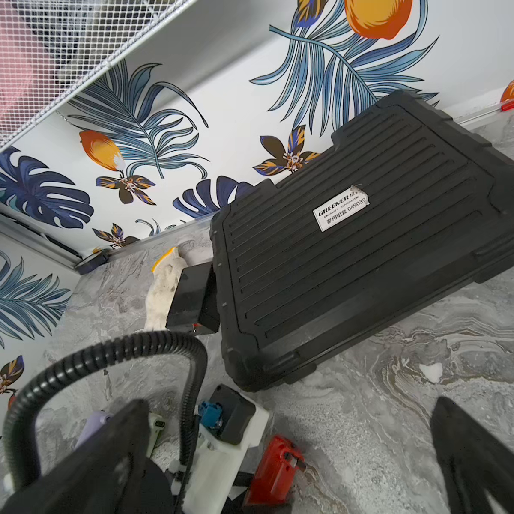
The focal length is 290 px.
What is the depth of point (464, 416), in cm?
8.3
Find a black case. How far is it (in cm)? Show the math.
Location: (312, 290)
Edges: (218, 303), (501, 153)
Apparent size = sqrt((501 - 218)^2 + (303 - 153)^2) = 320 px
True size ≈ 35.6 cm
Distance from the camera = focal length * true size / apparent size = 290 * 35.6 / 320 = 32.3 cm
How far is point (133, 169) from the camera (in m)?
0.584
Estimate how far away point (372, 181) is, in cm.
35.5
